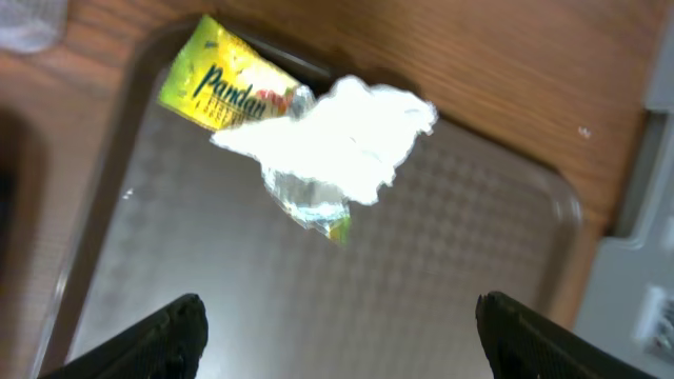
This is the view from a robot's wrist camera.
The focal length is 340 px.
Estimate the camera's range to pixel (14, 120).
It's roughly 0.19 meters from the lens.
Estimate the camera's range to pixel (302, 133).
It's roughly 0.21 meters from the lens.
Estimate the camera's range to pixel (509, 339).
It's roughly 0.07 meters from the lens.
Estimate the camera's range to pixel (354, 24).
It's roughly 0.25 meters from the lens.
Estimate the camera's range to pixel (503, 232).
It's roughly 0.33 meters from the lens.
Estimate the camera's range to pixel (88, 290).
It's roughly 0.21 meters from the lens.
